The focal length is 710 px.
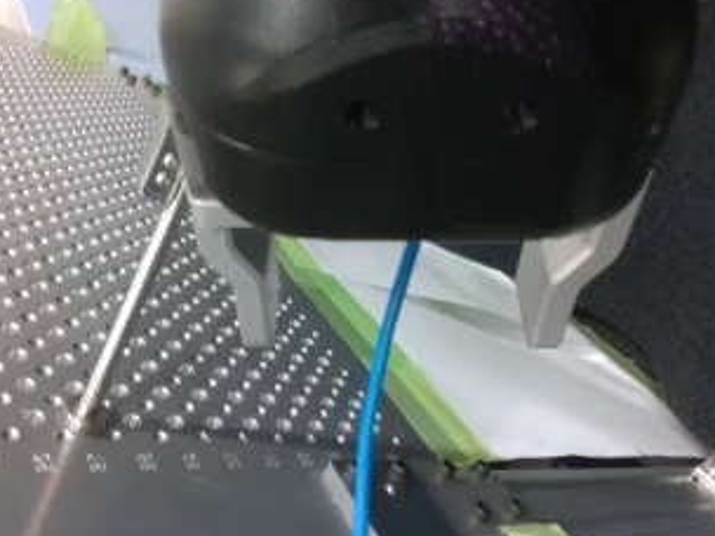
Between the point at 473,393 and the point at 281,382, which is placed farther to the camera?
the point at 473,393

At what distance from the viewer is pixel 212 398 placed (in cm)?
34.4

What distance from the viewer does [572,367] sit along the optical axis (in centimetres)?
67.8

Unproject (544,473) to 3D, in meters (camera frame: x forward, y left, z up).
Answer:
(0.452, -0.119, -0.131)

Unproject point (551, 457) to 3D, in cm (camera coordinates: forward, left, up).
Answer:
(47.3, -12.9, -12.6)

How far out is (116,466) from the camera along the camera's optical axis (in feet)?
0.903

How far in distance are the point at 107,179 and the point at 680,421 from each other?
552mm

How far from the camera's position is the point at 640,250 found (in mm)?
780

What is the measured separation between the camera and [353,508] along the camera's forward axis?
314mm

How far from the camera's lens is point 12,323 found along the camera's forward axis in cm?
32.4

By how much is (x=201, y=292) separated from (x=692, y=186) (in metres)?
0.519

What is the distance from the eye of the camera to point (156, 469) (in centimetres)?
28.4

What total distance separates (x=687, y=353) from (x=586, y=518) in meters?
0.319

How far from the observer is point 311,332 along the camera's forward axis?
0.465 meters

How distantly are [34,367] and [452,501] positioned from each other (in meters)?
0.212

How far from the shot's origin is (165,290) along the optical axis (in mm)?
419

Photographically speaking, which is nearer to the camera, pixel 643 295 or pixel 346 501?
pixel 346 501

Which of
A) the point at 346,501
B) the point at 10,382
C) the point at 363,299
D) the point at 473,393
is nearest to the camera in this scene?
the point at 10,382

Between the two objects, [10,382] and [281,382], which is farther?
[281,382]

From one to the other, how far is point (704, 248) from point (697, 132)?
11.6 cm

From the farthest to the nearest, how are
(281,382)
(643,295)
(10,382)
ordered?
1. (643,295)
2. (281,382)
3. (10,382)

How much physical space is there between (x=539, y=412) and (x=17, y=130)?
0.440 meters

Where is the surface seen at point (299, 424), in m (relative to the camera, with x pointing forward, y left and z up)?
(0.362, 0.029, -0.080)
